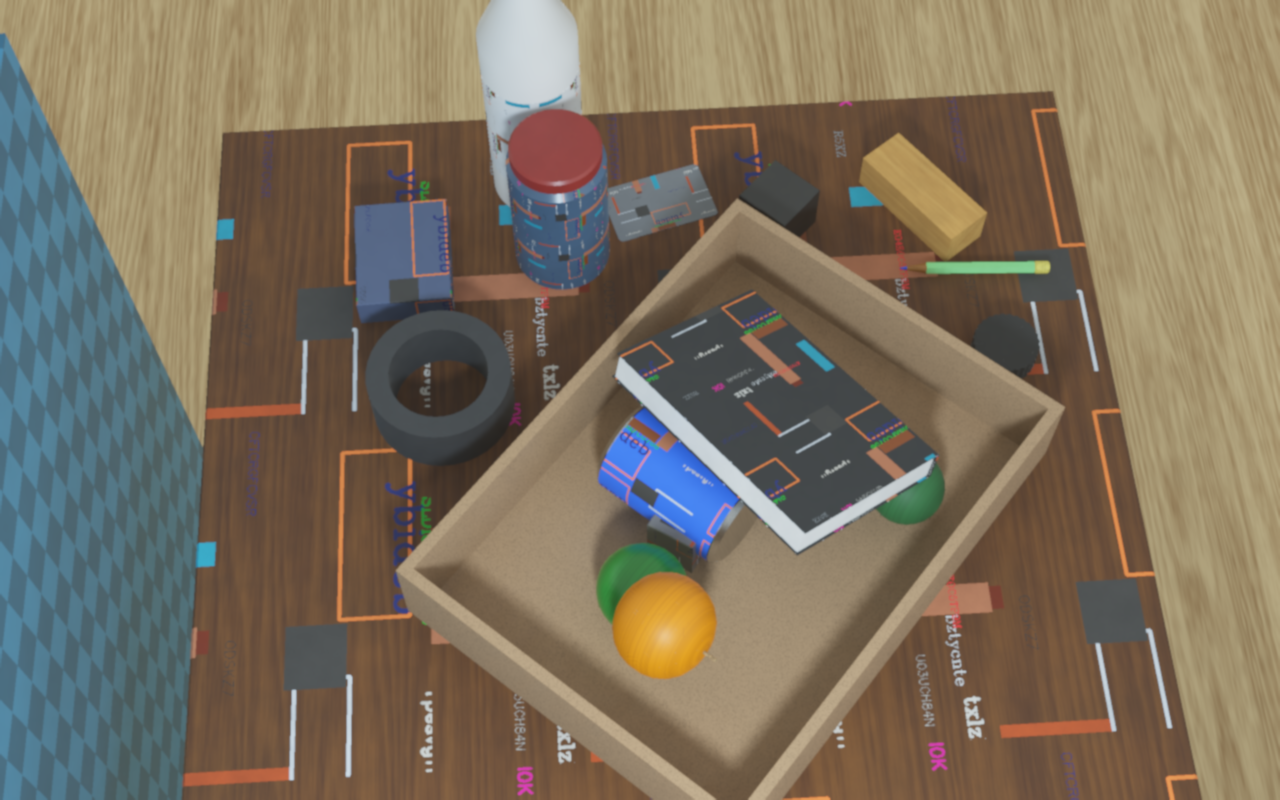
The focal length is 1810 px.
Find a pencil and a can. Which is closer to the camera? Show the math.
Pencil: pixel (980, 267), depth ≈ 146.6 cm
Can: pixel (672, 486), depth ≈ 130.6 cm
Compare the depths: 130.6 < 146.6
Answer: can
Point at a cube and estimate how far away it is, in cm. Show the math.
Location: (783, 198)
Edges: (756, 179), (815, 218)
Size in pixels = √((815 - 756)² + (218 - 179)²) = 71 px
Real size ≈ 5.9 cm
Depth = focal length · real size / size in pixels = 1810 · 5.9 / 71 = 150.4 cm
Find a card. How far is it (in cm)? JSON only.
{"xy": [659, 203], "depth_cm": 150.8}
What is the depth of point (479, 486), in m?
1.30
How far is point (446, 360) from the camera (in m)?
1.44
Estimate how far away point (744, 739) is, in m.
1.29
